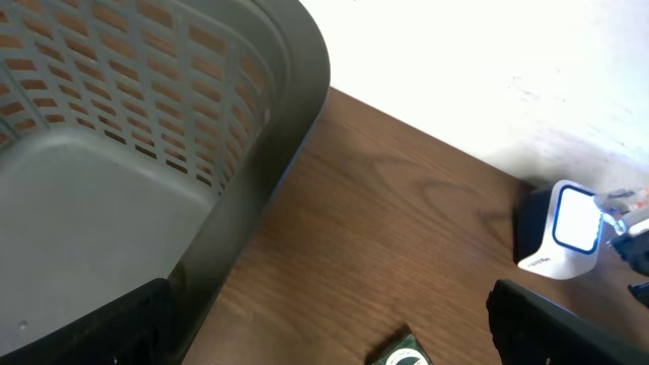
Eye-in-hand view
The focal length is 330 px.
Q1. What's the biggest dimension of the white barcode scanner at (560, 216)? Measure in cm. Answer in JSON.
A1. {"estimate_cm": 14.2}

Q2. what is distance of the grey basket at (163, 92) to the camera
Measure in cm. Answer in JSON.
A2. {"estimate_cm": 25.8}

